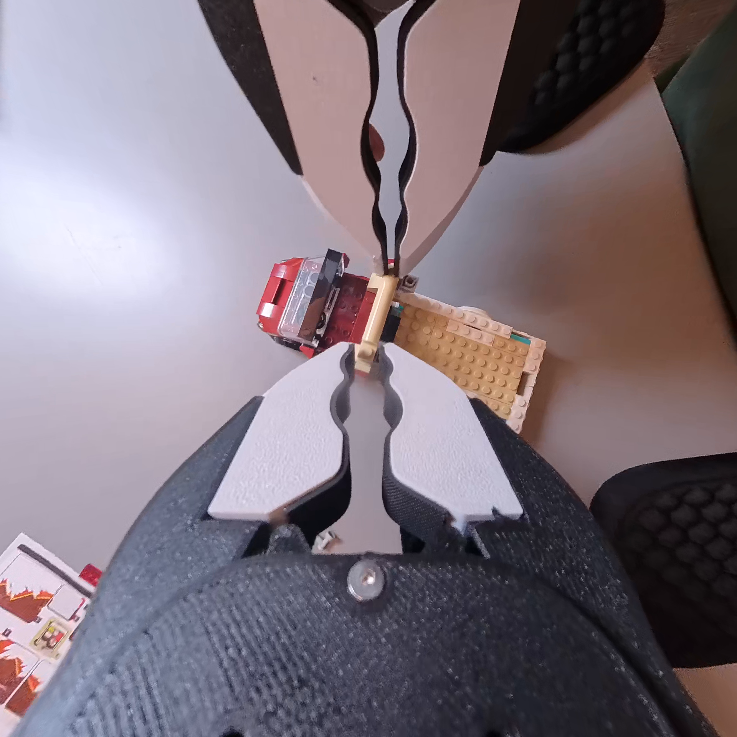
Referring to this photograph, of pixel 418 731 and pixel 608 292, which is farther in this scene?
pixel 608 292

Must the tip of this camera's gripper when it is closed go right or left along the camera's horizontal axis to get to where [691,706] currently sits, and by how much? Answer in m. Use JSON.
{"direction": "right", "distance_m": 0.044}

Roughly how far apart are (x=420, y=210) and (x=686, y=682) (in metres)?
0.354

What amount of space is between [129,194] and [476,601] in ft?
0.952

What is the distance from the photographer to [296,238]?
219 millimetres

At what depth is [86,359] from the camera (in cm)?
20.4

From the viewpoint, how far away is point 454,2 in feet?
0.240

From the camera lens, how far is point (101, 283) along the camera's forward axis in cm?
20.7

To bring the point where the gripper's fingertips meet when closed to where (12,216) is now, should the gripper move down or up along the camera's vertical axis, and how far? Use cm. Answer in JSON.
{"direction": "up", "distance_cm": 9.2}

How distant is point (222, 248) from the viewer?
21.5 cm

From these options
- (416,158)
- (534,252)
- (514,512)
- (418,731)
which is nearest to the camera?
(418,731)

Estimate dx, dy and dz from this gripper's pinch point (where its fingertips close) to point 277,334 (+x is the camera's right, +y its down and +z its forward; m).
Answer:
(-0.052, -0.011, 0.034)

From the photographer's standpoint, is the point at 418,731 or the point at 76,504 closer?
the point at 418,731

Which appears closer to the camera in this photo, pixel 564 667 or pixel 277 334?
pixel 564 667

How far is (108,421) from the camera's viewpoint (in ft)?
0.662

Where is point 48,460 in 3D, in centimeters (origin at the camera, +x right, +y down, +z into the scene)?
(-20.5, 5.8, 19.8)

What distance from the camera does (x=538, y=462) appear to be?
0.246 feet

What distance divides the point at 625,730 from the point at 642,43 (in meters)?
0.382

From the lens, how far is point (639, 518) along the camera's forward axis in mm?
201

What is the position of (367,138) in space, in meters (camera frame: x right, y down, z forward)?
(0.000, -0.078, 0.105)

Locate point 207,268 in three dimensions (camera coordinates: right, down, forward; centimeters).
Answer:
(-11.1, -6.9, 21.3)

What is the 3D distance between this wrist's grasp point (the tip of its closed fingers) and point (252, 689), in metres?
0.117

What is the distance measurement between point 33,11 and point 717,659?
2.067 ft

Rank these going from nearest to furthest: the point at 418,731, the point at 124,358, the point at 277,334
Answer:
the point at 418,731 → the point at 277,334 → the point at 124,358

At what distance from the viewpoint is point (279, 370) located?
0.212m

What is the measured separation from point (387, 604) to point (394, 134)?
0.277 metres

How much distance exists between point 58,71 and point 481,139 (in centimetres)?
30.9
